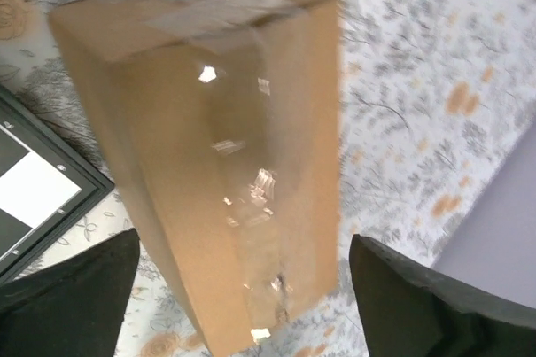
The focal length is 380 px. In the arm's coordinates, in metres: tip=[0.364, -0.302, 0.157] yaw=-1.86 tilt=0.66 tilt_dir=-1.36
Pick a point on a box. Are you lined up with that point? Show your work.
Box: at (201, 58)
Going straight down, the gripper lands at: (222, 223)
Gap right in the picture ≈ -0.006 m
Gap up in the picture ≈ 0.068 m
Picture right, in the arm's axes = (cos(yaw), sin(yaw)) = (cos(-1.86), sin(-1.86)) = (-0.285, -0.958)
Picture up, in the arm's axes = (-sin(yaw), cos(yaw)) = (0.958, -0.285)
Move = gap right · picture right + gap up · picture up = -0.006 · (-0.285, -0.958) + 0.068 · (0.958, -0.285) = (0.067, -0.014) m
New position = tip + move = (0.364, -0.302) + (0.067, -0.014) = (0.431, -0.316) m
Length of the move = √(0.067² + (-0.014)²) = 0.068 m
Lined up (within 0.02 m)? 0.068 ≥ 0.02, so no
